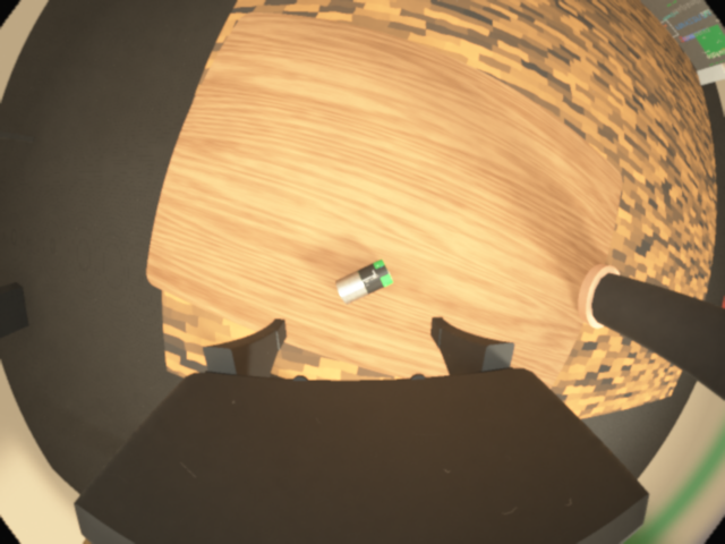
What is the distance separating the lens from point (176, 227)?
0.259m

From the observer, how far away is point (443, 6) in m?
0.216

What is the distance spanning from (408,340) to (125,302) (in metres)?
1.303

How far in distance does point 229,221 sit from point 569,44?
54.3 cm

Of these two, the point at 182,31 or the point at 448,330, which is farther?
the point at 182,31

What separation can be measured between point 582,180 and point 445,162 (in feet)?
0.665

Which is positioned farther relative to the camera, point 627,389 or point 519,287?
point 627,389

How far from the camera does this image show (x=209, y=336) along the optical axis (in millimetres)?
283

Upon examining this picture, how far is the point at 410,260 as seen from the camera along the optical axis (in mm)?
272

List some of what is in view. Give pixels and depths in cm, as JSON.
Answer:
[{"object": "battery", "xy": [364, 281], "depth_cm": 24.9}]

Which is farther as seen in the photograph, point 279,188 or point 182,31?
point 182,31

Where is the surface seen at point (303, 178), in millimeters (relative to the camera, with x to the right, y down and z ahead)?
(-59, -93, 255)

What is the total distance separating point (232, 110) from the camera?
238 millimetres

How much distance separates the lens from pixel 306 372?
0.292 m

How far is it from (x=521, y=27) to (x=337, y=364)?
51.2cm

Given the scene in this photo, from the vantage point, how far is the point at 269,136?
246 millimetres

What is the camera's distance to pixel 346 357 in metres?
0.289

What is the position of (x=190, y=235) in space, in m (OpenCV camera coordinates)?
(-0.193, -0.041, 0.261)
